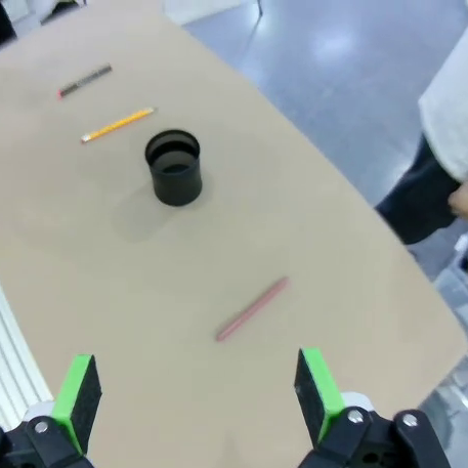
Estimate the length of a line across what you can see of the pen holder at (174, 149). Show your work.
Actual size ≈ 12.0 cm
Opposite edges: (171, 130), (175, 204)
Size in pixels = sqrt((175 - 171)^2 + (204 - 130)^2) = 74 px
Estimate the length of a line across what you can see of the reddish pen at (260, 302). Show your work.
Actual size ≈ 14.4 cm
Opposite edges: (217, 341), (288, 278)
Size in pixels = sqrt((288 - 217)^2 + (341 - 278)^2) = 95 px
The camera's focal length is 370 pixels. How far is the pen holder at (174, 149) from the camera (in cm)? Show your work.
Distance from the camera = focal length * actual size / size in pixels = 370 * 12.0 / 74 = 60.0 cm
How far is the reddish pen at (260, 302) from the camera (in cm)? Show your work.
Distance from the camera = focal length * actual size / size in pixels = 370 * 14.4 / 95 = 56.1 cm
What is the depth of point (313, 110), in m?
1.821
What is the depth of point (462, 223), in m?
1.476
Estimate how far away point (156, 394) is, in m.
0.506
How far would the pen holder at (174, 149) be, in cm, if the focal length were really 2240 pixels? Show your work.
Distance from the camera = focal length * actual size / size in pixels = 2240 * 12.0 / 74 = 363.2 cm
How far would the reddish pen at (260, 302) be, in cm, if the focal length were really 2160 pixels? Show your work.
Distance from the camera = focal length * actual size / size in pixels = 2160 * 14.4 / 95 = 327.4 cm
